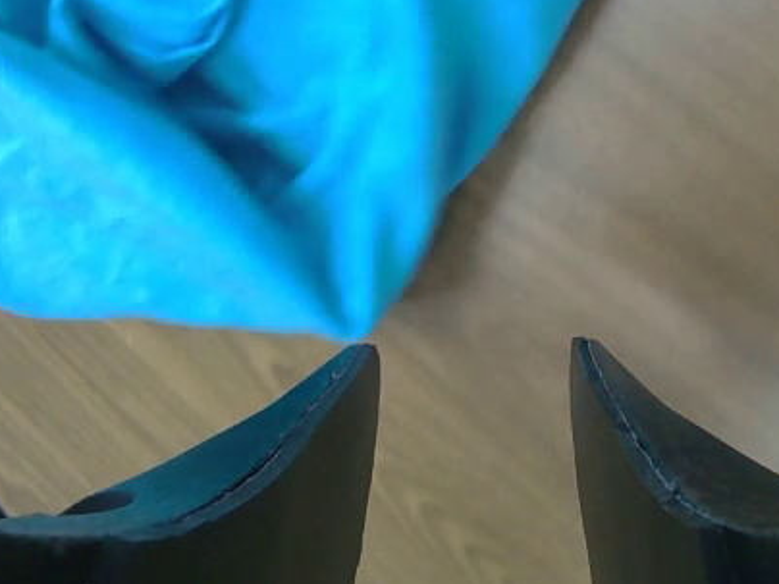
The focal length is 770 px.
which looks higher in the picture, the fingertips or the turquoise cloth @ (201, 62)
The turquoise cloth @ (201, 62).
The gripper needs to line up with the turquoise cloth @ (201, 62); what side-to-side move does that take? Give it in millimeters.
Left: 73 mm.
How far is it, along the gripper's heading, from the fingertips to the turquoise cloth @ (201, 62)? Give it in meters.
0.087 m.
